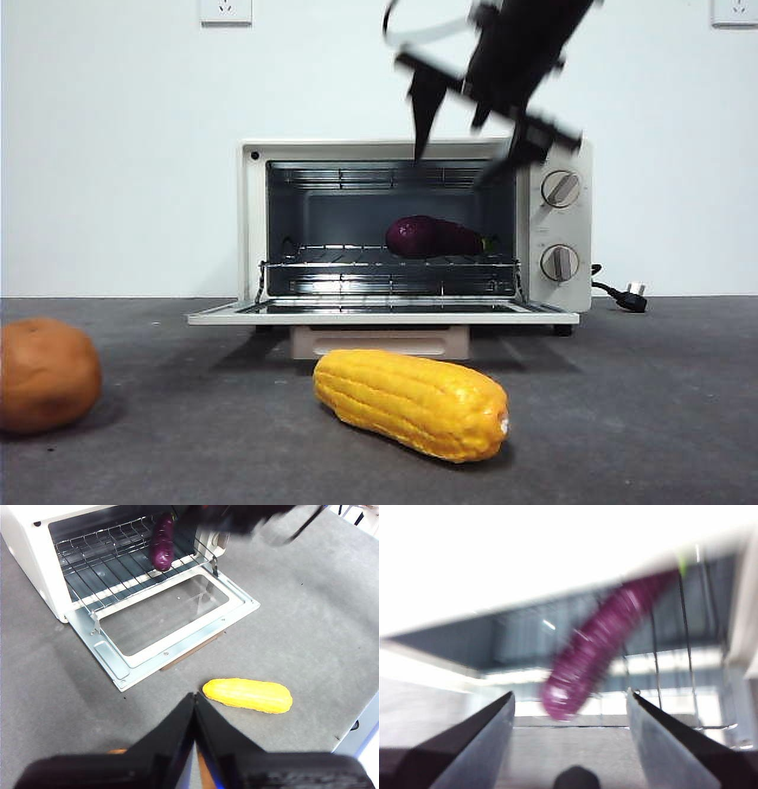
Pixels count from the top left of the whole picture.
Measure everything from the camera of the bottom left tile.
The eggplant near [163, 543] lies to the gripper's left.
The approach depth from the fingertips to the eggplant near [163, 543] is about 41 cm.
